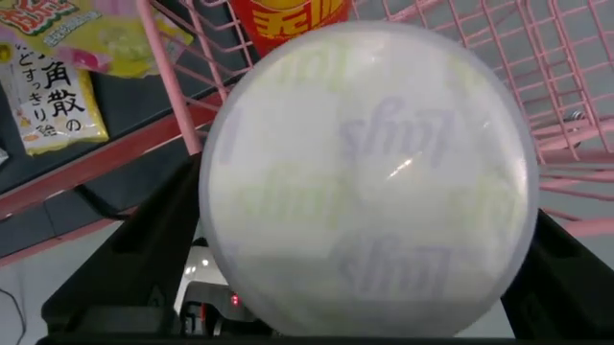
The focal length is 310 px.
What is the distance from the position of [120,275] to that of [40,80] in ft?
1.591

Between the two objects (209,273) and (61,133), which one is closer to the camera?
(61,133)

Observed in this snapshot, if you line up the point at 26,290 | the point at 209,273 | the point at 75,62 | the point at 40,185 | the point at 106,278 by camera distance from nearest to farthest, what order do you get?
the point at 106,278
the point at 75,62
the point at 40,185
the point at 209,273
the point at 26,290

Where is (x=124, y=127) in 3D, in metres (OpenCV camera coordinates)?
(-0.246, -0.063, 0.425)

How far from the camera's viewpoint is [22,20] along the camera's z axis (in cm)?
29.1

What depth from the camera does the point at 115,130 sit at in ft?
1.402

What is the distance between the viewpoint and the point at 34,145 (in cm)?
43.7

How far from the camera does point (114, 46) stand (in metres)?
0.336

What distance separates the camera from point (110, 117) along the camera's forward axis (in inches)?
16.77

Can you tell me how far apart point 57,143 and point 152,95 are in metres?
0.158

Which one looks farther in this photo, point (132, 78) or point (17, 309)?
point (17, 309)

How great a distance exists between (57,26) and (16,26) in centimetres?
3.4

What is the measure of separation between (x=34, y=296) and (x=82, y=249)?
28.7cm

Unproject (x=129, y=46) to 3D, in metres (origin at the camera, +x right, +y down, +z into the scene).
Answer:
(-0.192, -0.140, 0.340)

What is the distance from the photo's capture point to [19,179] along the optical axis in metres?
0.476

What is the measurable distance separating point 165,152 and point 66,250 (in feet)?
1.827

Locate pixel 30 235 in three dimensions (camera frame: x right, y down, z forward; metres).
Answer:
(-0.900, 0.201, 1.025)

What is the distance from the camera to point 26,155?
46.3cm

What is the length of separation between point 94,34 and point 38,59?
0.553ft

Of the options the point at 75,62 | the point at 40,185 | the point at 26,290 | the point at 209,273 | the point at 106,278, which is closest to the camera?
the point at 106,278

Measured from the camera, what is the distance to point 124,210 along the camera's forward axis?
0.941 meters

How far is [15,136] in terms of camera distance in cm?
46.2

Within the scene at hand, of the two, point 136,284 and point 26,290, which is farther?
point 26,290
